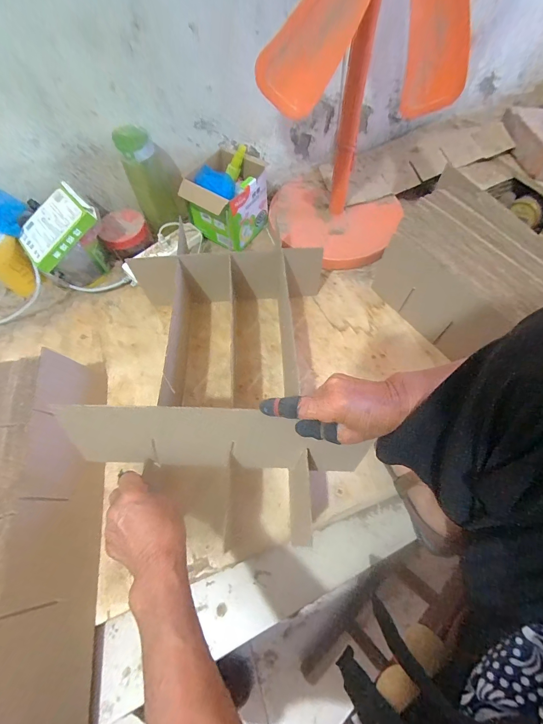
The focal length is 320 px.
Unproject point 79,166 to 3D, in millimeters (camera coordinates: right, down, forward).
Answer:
(-409, -417, 674)

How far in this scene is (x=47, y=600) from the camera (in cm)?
38.3

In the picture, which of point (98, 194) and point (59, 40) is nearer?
point (59, 40)

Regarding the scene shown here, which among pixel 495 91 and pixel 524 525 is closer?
pixel 524 525

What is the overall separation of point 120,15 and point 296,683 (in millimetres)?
1200

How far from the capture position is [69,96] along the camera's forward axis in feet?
1.915

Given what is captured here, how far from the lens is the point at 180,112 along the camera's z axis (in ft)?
2.134

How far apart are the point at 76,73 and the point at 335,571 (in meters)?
0.938

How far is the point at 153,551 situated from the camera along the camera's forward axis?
0.974ft

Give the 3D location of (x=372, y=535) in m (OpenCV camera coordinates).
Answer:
(0.154, 0.263, 0.481)

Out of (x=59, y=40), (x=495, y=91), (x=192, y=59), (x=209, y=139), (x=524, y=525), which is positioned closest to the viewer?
(x=524, y=525)

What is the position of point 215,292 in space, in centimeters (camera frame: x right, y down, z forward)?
(-11.3, -14.1, 64.0)

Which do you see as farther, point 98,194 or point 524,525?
point 98,194

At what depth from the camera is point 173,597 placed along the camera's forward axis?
27.1 cm

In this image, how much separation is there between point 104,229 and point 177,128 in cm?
26.7

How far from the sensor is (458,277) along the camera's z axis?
0.511 meters

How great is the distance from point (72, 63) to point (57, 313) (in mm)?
457

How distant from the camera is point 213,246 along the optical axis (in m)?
0.779

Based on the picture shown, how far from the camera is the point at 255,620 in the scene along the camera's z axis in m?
0.440

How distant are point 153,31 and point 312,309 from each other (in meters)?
0.560

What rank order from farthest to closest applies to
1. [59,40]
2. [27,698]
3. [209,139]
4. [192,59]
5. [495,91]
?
1. [495,91]
2. [209,139]
3. [192,59]
4. [59,40]
5. [27,698]

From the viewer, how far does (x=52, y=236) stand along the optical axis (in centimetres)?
60.3

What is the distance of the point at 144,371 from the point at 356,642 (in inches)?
24.48
